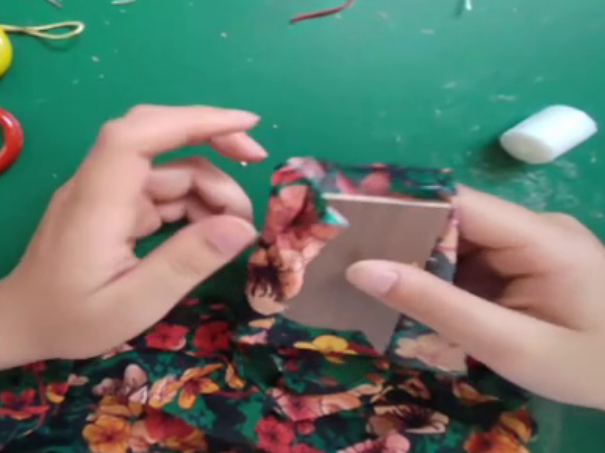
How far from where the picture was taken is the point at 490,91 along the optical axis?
0.708 ft

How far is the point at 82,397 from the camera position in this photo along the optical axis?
22.0 cm

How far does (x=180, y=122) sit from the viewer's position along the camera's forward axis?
0.133 m

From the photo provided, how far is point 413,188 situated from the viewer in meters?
0.160

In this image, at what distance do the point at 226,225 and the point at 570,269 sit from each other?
0.328ft

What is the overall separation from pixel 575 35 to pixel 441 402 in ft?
0.668

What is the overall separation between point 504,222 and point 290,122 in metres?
0.090

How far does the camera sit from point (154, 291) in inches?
5.78

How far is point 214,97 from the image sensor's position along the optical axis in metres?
0.198

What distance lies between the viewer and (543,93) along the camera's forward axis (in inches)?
8.66

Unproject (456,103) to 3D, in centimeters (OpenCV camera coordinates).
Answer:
(5.7, -6.5, 21.4)

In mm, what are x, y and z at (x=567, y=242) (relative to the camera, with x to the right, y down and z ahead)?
(73, 5, 172)

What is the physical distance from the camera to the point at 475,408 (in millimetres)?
255

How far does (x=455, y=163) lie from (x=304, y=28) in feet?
0.306

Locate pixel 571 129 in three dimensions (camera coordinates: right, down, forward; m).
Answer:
(0.091, -0.048, 0.208)

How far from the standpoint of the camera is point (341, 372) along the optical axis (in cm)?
22.8
